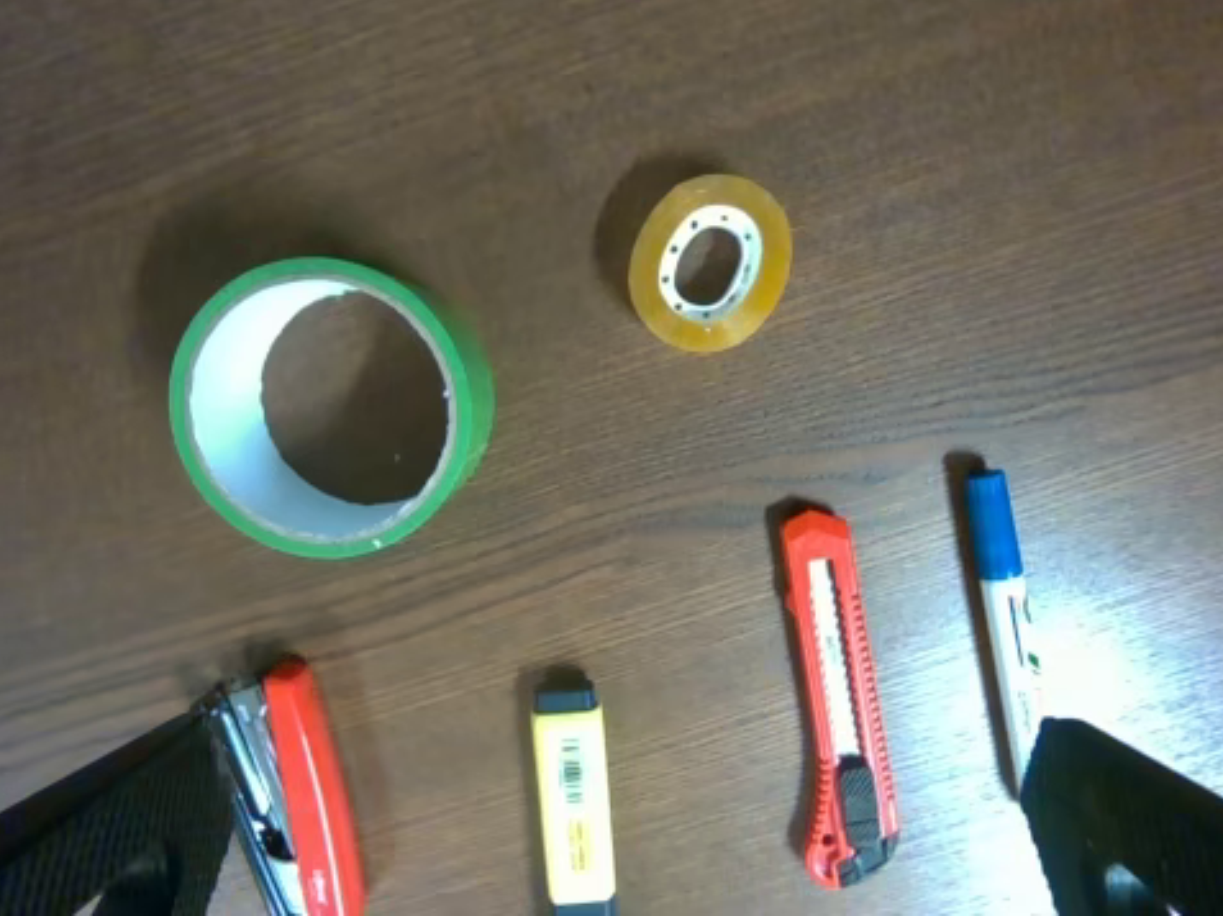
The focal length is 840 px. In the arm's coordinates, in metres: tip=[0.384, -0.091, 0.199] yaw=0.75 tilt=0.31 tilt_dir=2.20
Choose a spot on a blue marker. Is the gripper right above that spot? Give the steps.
Blue marker: at (996, 552)
Going straight down, the gripper lands at: (615, 477)
Offset right in the image: about 0.135 m
Offset up in the image: about -0.026 m
Image right, in the arm's axes = (cos(yaw), sin(yaw)) = (cos(0.75), sin(0.75)) = (0.732, 0.682)
Image up, in the arm's axes = (-sin(yaw), cos(yaw)) = (-0.682, 0.732)
Move = offset right * image right + offset up * image up = 0.135 * (0.732, 0.682) + (-0.026) * (-0.682, 0.732) = (0.117, 0.073) m
New position = tip + move = (0.384, -0.091) + (0.117, 0.073) = (0.501, -0.018) m
Length of the move = sqrt(0.117^2 + 0.073^2) = 0.138 m
Lined up (within 0.02 m)? 0.138 >= 0.02, so no
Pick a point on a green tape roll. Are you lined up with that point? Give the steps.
Green tape roll: at (319, 527)
Going straight down, the gripper lands at: (615, 477)
Offset right in the image: about -0.093 m
Offset up in the image: about -0.010 m
Image right, in the arm's axes = (cos(yaw), sin(yaw)) = (cos(0.75), sin(0.75)) = (0.732, 0.682)
Image up, in the arm's axes = (-sin(yaw), cos(yaw)) = (-0.682, 0.732)
Move = offset right * image right + offset up * image up = -0.093 * (0.732, 0.682) + (-0.010) * (-0.682, 0.732) = (-0.061, -0.071) m
New position = tip + move = (0.384, -0.091) + (-0.061, -0.071) = (0.323, -0.162) m
Length of the move = sqrt((-0.061)^2 + (-0.071)^2) = 0.094 m
Lined up (within 0.02 m)? 0.094 >= 0.02, so no
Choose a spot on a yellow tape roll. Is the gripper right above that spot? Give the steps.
Yellow tape roll: at (719, 201)
Going straight down, the gripper lands at: (615, 477)
Offset right in the image: about 0.033 m
Offset up in the image: about 0.093 m
Image right, in the arm's axes = (cos(yaw), sin(yaw)) = (cos(0.75), sin(0.75)) = (0.732, 0.682)
Image up, in the arm's axes = (-sin(yaw), cos(yaw)) = (-0.682, 0.732)
Move = offset right * image right + offset up * image up = 0.033 * (0.732, 0.682) + 0.093 * (-0.682, 0.732) = (-0.039, 0.091) m
New position = tip + move = (0.384, -0.091) + (-0.039, 0.091) = (0.345, 0.000) m
Length of the move = sqrt((-0.039)^2 + 0.091^2) = 0.099 m
Lined up (within 0.02 m)? 0.099 >= 0.02, so no
